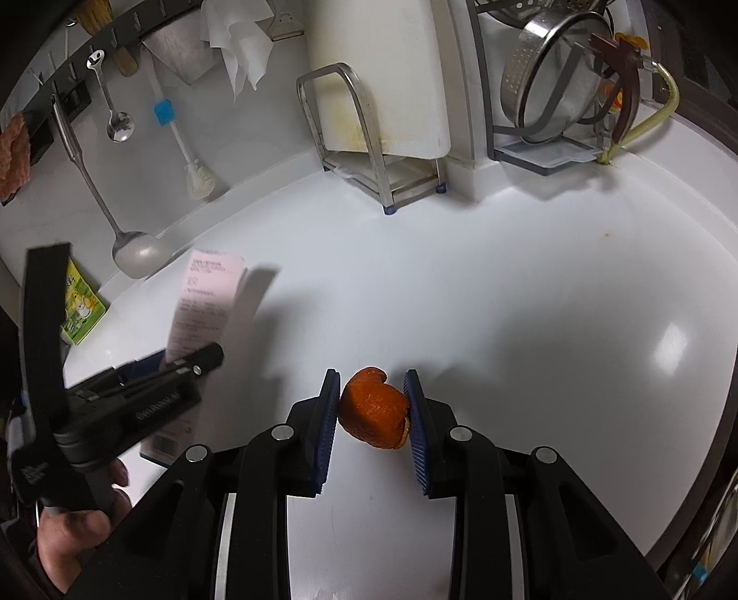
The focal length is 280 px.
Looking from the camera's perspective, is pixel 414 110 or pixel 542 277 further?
pixel 542 277

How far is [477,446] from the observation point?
69 millimetres

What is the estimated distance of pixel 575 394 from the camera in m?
0.132

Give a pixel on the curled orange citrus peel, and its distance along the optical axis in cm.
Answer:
(374, 408), 10.9 cm

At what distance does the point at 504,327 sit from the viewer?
17.3cm

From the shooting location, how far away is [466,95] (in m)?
0.196

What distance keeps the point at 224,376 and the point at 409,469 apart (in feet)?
0.511

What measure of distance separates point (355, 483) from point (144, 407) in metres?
0.114

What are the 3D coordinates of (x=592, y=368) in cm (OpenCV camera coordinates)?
(14.1, 3.4, 13.7)

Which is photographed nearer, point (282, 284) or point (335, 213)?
point (282, 284)

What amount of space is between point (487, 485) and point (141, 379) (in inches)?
6.42

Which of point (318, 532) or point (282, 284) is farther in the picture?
point (282, 284)

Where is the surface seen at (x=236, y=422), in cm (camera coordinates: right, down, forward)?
(-9.3, 7.5, 17.3)

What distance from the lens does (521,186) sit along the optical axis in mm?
275

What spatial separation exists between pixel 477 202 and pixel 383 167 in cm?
10.6

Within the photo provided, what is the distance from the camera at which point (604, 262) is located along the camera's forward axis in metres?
0.183

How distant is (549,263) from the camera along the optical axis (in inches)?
7.77

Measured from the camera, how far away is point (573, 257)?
0.639ft
